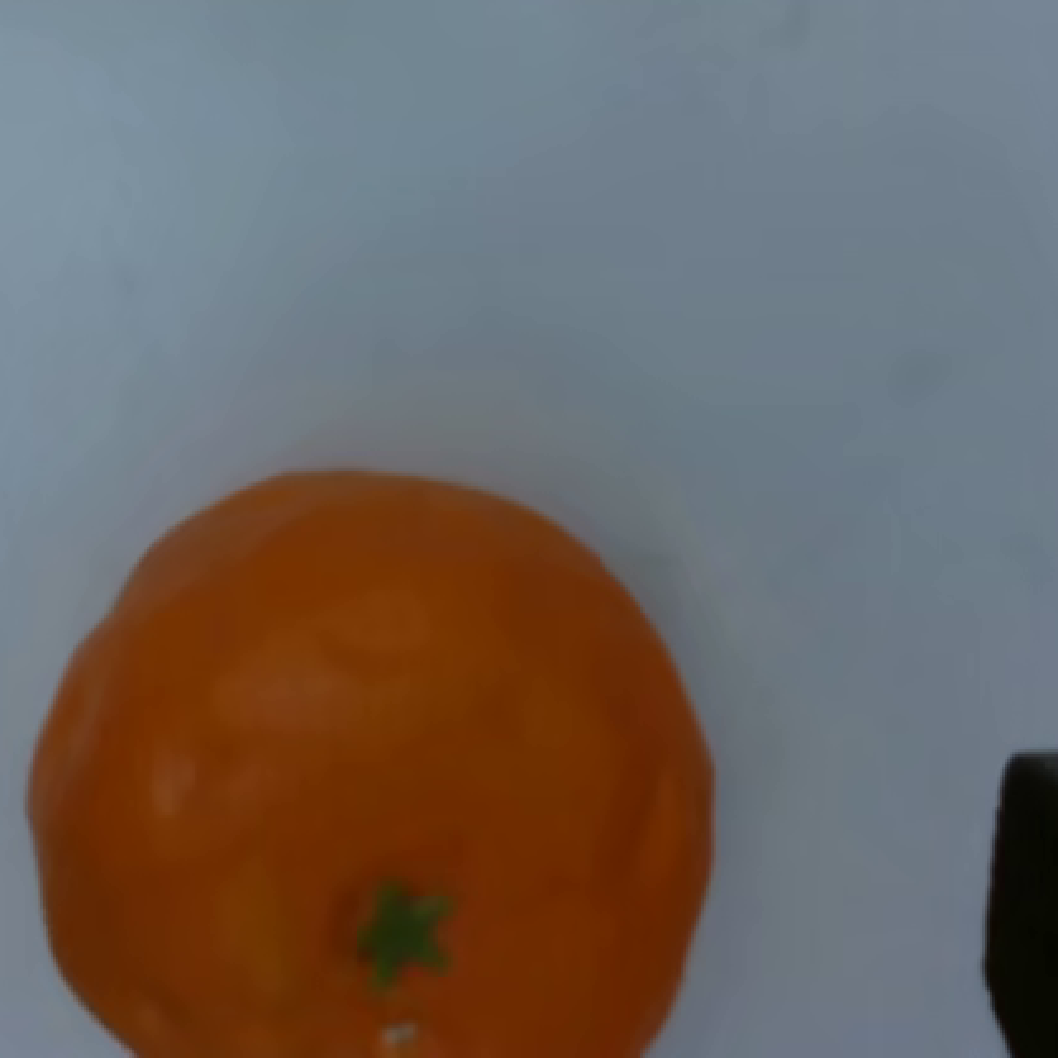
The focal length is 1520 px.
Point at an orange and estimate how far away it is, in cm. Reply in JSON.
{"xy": [370, 753], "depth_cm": 13.6}
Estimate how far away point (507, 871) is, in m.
0.138
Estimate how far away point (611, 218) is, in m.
0.190
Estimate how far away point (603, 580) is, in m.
0.159
